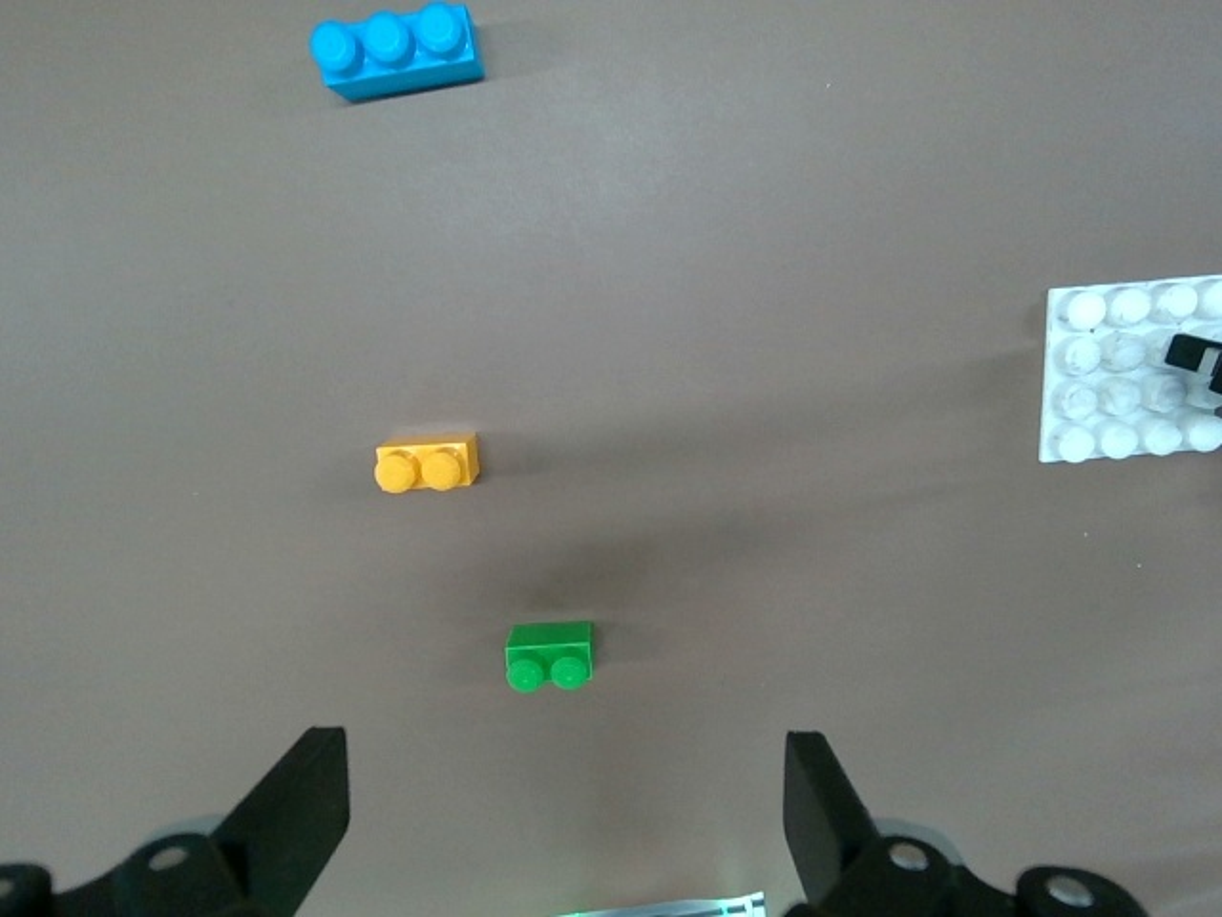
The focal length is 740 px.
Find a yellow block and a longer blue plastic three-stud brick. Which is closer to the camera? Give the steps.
Yellow block: at (422, 463), depth ≈ 50.2 cm
Longer blue plastic three-stud brick: at (384, 56), depth ≈ 43.6 cm
Compare the depths: 43.6 < 50.2
Closer: longer blue plastic three-stud brick
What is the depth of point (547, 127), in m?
0.49
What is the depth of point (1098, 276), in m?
0.52
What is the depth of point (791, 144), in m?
0.50
